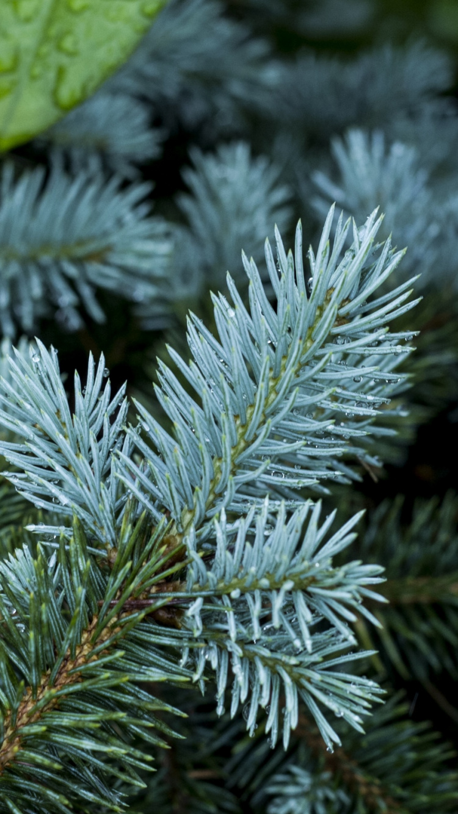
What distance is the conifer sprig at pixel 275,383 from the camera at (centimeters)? 27.8 centimeters
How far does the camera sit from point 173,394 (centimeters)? 28.4 centimeters
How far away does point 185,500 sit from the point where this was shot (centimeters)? 28.6 centimeters
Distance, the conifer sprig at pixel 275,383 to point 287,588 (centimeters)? 5.5 centimeters
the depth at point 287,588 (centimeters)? 25.7 centimeters
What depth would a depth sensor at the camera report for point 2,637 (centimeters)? 28.1 centimeters
